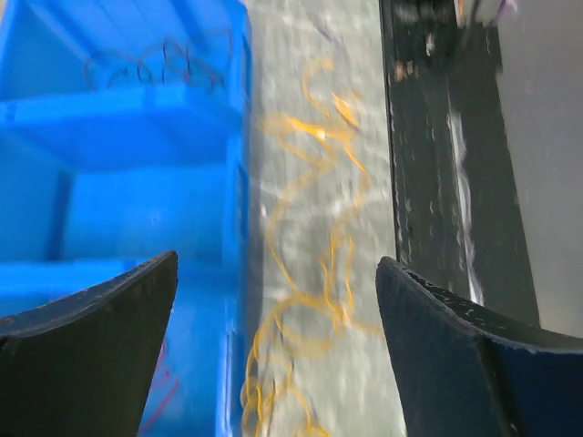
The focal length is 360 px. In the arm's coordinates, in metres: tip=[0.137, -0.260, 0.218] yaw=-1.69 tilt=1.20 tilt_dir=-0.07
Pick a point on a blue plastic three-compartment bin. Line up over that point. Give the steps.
Blue plastic three-compartment bin: at (124, 93)
Going straight down, the gripper lands at: (312, 305)
Gap right in the picture ≈ -0.152 m
Gap up in the picture ≈ 0.168 m
Picture right, in the arm's axes = (cos(yaw), sin(yaw)) = (cos(-1.69), sin(-1.69)) = (-0.119, -0.993)
Picture up, in the arm's axes = (-sin(yaw), cos(yaw)) = (0.993, -0.119)
Move = gap right × picture right + gap up × picture up = -0.152 × (-0.119, -0.993) + 0.168 × (0.993, -0.119) = (0.185, 0.131) m
New position = tip + move = (0.137, -0.260) + (0.185, 0.131) = (0.322, -0.129) m
Length of the move = √(0.185² + 0.131²) = 0.227 m
Lined up to begin with (within 0.02 m)? 0.227 ≥ 0.02, so no
